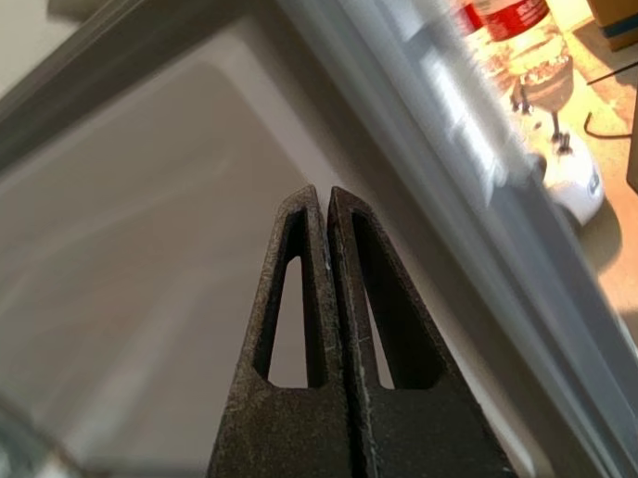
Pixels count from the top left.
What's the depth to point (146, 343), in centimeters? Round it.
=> 38 cm.
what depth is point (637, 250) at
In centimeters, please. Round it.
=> 45 cm.
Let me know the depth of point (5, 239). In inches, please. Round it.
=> 15 in.
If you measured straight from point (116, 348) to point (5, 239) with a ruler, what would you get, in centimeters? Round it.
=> 11 cm.
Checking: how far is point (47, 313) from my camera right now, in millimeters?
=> 423 mm.
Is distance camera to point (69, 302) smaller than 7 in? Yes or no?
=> No.
